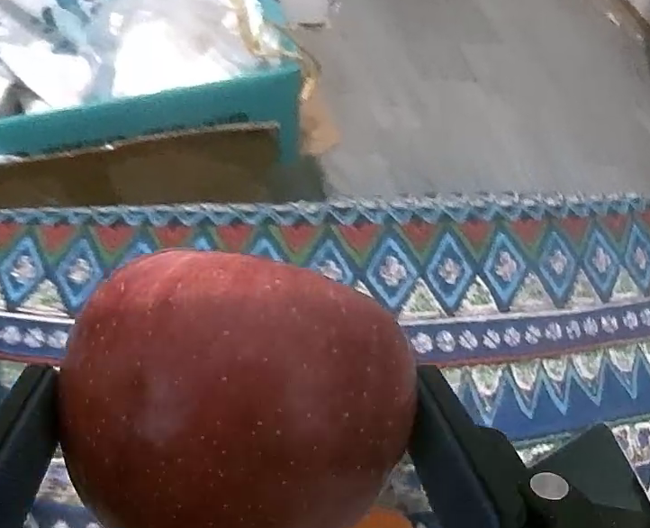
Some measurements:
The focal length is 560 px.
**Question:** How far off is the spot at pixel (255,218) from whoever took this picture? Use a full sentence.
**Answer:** Looking through the camera, the spot at pixel (255,218) is about 32.0 centimeters away.

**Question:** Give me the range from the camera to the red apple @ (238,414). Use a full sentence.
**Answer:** The red apple @ (238,414) sits 8.2 centimeters from the camera.

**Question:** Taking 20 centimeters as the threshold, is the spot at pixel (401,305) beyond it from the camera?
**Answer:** yes

